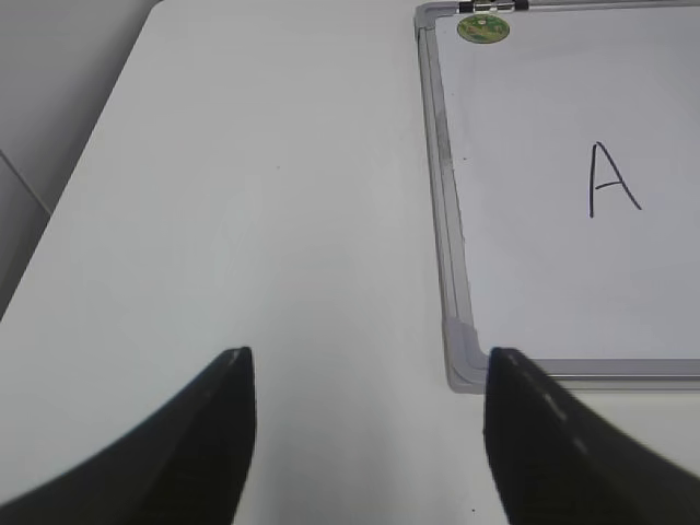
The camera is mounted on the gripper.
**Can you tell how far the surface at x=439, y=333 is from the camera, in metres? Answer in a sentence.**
The z-distance from the camera to the surface at x=439, y=333 is 0.377 metres.

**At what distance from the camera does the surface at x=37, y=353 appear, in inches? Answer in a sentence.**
The surface at x=37, y=353 is at a depth of 15.0 inches.

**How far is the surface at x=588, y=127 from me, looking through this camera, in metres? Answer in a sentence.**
The camera is separated from the surface at x=588, y=127 by 0.491 metres.

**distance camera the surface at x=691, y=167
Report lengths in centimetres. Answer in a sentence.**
The distance between the lens and the surface at x=691, y=167 is 45.4 centimetres.

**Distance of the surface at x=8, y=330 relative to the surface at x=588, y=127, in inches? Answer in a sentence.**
The actual distance between the surface at x=588, y=127 and the surface at x=8, y=330 is close to 19.8 inches.

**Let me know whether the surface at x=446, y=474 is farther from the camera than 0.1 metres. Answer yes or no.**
Yes

